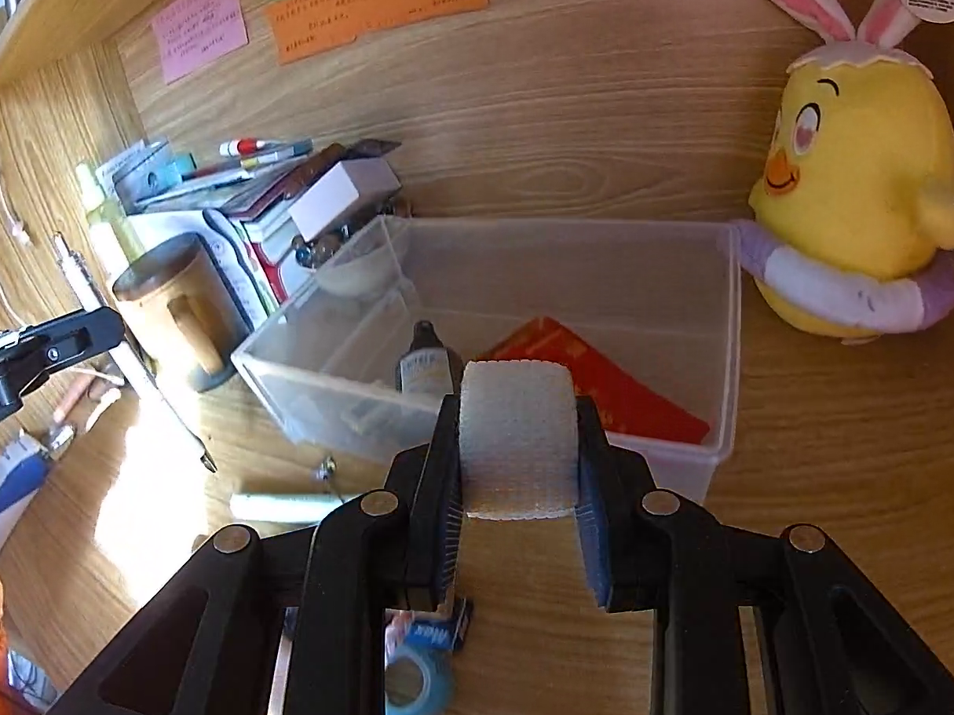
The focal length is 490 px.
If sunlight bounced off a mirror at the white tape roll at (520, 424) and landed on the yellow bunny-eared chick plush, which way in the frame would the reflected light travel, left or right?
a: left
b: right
b
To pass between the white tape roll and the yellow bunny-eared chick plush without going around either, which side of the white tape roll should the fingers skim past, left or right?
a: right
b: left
a
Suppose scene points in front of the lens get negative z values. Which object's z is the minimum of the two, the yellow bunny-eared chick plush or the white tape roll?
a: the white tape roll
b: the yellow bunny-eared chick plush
b
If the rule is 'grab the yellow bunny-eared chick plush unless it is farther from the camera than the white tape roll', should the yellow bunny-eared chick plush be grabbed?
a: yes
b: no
b
